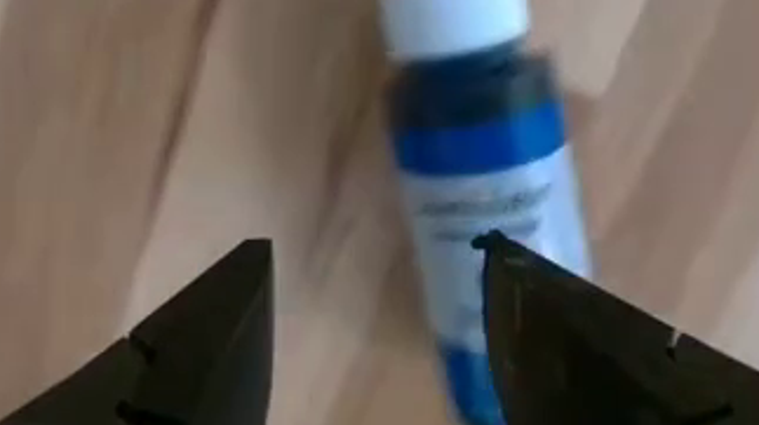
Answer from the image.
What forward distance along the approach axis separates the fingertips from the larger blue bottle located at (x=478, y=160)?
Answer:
3.4 centimetres
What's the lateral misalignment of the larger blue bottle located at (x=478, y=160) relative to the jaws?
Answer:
Right by 2.0 centimetres
